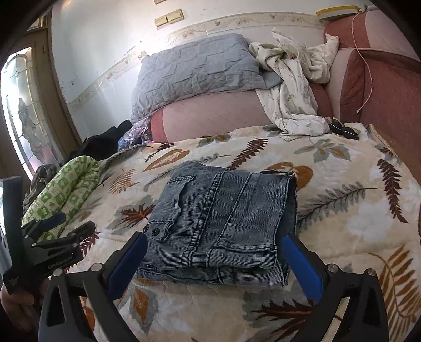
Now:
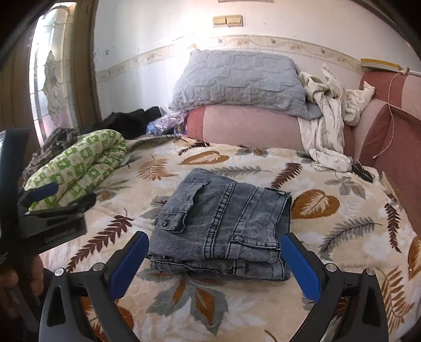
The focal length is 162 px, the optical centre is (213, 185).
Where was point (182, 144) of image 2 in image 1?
[149, 151]
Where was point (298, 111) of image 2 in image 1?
[252, 84]
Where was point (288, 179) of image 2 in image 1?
[248, 159]
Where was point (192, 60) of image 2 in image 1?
[142, 67]
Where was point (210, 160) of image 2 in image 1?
[171, 160]
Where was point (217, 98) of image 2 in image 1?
[169, 97]
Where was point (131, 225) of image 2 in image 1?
[98, 238]
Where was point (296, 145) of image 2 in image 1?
[261, 119]
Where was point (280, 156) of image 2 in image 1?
[244, 135]
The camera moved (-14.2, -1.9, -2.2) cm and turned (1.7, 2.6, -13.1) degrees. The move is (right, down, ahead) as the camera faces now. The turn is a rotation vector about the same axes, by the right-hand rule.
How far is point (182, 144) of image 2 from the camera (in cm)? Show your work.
In image 1: (149, 151)
Lens distortion: too large to triangulate
Estimated depth ≈ 68.4 cm
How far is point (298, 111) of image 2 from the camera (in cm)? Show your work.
In image 1: (252, 84)
Lens distortion: too large to triangulate
Estimated depth ≈ 53.9 cm
